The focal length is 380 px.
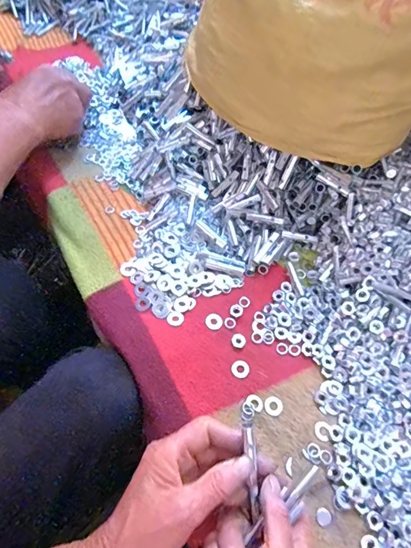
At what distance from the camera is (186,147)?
0.503 m

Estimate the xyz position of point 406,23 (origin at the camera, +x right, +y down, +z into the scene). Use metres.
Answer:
(0.176, -0.218, 0.328)

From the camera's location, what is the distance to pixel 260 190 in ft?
1.524

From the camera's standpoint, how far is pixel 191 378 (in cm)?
37.5

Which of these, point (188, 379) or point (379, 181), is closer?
point (188, 379)

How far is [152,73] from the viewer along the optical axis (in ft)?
1.879

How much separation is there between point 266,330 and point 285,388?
0.202 feet

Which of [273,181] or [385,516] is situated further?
[273,181]

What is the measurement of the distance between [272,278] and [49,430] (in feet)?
0.893

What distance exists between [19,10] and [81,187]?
1.511 ft

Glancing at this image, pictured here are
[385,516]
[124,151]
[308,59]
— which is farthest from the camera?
[124,151]

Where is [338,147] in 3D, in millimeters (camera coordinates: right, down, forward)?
(148, -140, 421)

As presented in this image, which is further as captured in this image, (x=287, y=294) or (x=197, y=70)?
(x=197, y=70)

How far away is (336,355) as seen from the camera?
0.381 m

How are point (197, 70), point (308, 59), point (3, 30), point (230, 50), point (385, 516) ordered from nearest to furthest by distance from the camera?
point (385, 516)
point (308, 59)
point (230, 50)
point (197, 70)
point (3, 30)

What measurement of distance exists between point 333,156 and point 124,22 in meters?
0.479

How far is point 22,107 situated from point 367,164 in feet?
1.362

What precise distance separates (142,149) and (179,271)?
21.3cm

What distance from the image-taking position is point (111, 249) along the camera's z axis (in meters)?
0.458

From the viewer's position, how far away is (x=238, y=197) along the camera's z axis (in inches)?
18.45

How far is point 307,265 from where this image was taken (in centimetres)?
44.2

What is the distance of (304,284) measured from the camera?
0.424m

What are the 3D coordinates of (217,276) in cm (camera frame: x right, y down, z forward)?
(1.3, 0.3, 43.3)
